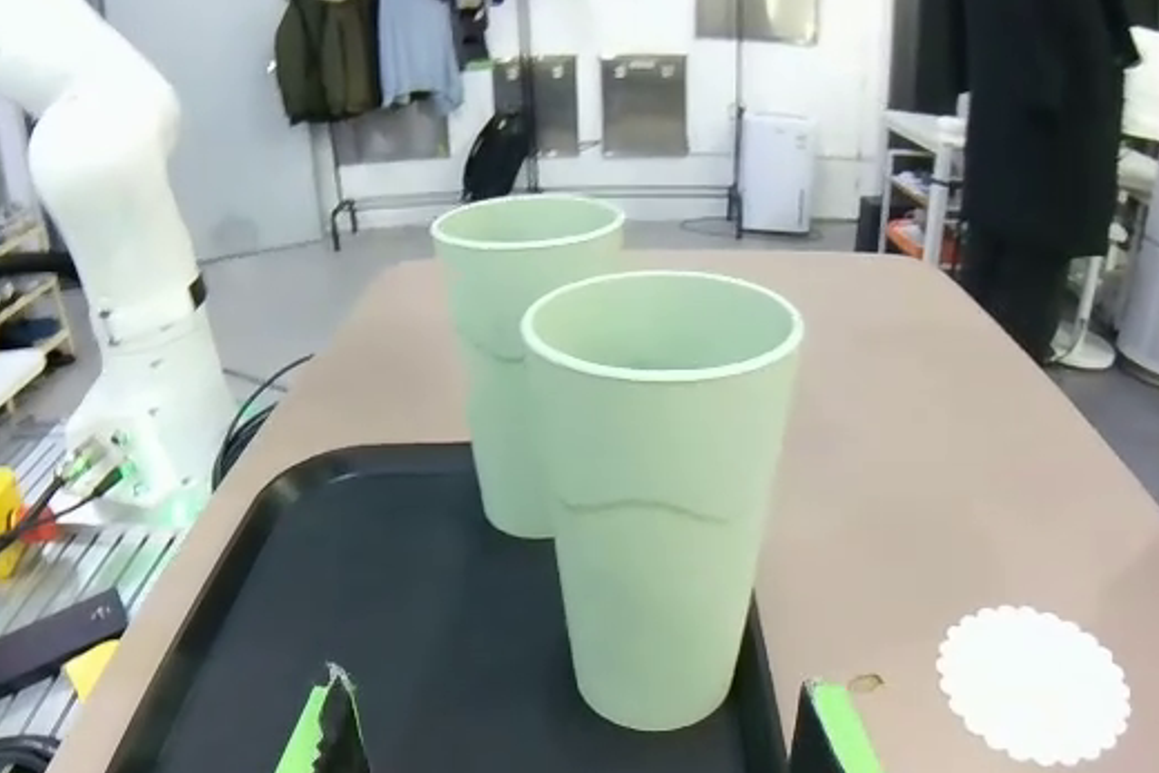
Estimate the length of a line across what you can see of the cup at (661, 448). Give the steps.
True span ~ 17.1 cm
Endpoints: (661, 272), (661, 729)
Span in the image = 729 - 272 = 457 px
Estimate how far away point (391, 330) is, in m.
0.666
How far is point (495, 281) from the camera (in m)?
0.327
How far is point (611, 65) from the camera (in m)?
3.532
